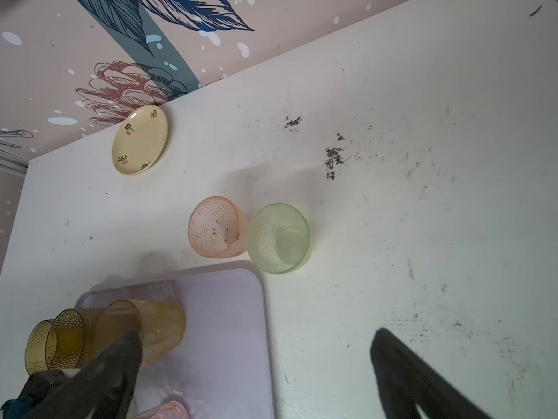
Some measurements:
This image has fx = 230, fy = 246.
Between pixel (504, 285) and pixel (103, 57), how far is it? Give it in cm. Roughly is fine. Just the number.

67

Give the depth of pixel (213, 21) relative to the camera. Give it in cm. Roughly is fine. Just the number.

38

is pixel (103, 57) behind pixel (492, 233) depth-wise

yes

Does pixel (504, 285) lie beyond 10 centimeters of the camera?

yes

what depth is pixel (232, 195) at
Give it in cm. Roughly is fine. Just the number.

38

From where this photo was taken, how far away is pixel (104, 323)? Give it in cm. Roughly is fine. Just the number.

29

At what distance from the camera does pixel (222, 396) appear? Give it in cm. Roughly is fine. Just the number.

31

